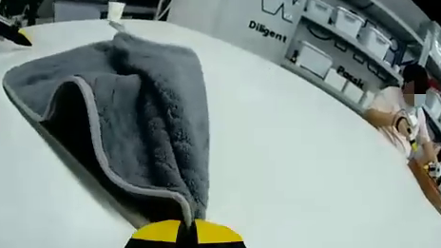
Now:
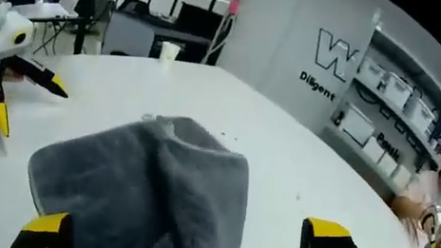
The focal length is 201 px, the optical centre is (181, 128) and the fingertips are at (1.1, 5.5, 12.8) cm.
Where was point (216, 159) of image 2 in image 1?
[166, 47]
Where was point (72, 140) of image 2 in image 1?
[39, 58]
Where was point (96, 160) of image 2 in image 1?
[61, 63]
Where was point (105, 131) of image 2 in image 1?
[67, 50]
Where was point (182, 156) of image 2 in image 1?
[134, 43]
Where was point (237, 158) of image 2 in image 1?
[185, 48]
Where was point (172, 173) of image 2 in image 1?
[128, 49]
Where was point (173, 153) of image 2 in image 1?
[127, 42]
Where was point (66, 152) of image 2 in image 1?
[34, 64]
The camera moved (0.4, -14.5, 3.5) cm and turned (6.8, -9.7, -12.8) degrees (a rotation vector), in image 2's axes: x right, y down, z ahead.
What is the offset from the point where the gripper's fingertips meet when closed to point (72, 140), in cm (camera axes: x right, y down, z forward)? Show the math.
Match in image 1: (39, 58)
Lens distortion: too large to triangulate
Estimated depth ≈ 27.5 cm
Right of the camera ≈ -16.7 cm
Down from the camera ≈ 1.8 cm
Offset = (right, down, depth) - fingertips = (-16.7, 1.8, 27.5) - (1.1, 5.5, 12.8) = (-17.8, -3.7, 14.7) cm
Would closing now pinch that exact spot? no
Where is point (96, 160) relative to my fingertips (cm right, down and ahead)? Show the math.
Match in image 1: (61, 63)
Lens distortion: too large to triangulate
Estimated depth ≈ 25.9 cm
Right of the camera ≈ -11.8 cm
Down from the camera ≈ 4.4 cm
Offset = (right, down, depth) - fingertips = (-11.8, 4.4, 25.9) - (1.1, 5.5, 12.8) = (-12.9, -1.1, 13.1) cm
Would closing now pinch that exact spot? no
